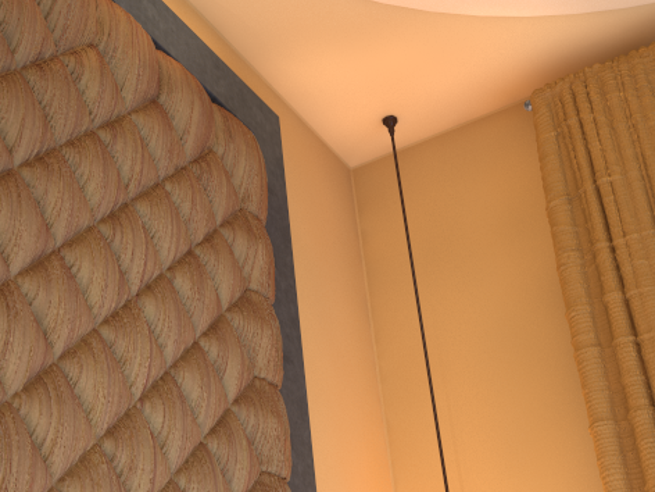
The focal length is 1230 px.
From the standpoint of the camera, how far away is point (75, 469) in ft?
8.67

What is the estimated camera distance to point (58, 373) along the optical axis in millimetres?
2693

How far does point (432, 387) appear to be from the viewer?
4.24 m

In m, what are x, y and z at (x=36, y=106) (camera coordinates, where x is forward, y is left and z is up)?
(2.95, 0.69, 0.33)

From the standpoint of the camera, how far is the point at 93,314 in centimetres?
292

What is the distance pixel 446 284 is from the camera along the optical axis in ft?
15.2

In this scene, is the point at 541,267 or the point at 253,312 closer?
the point at 253,312

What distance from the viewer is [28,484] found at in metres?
2.44

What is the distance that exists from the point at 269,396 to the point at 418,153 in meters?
1.73

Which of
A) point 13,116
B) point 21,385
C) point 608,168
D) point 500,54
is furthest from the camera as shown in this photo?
point 500,54

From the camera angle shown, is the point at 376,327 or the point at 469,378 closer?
the point at 469,378

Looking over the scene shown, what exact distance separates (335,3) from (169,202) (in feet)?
4.00

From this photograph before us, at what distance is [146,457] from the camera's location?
285 centimetres

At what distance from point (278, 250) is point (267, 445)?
816 millimetres

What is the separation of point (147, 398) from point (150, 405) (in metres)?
0.02

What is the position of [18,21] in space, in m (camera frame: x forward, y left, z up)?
(3.02, 0.75, 0.54)

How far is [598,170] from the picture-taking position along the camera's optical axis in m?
4.30

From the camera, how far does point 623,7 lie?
14.5 ft

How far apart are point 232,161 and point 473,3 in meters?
1.08

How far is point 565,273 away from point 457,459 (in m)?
0.75

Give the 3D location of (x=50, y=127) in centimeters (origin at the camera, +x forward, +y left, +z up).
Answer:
(299, 67, 29)

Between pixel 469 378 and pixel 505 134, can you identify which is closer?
pixel 469 378

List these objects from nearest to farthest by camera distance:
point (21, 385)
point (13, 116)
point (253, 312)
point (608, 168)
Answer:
point (21, 385)
point (13, 116)
point (253, 312)
point (608, 168)
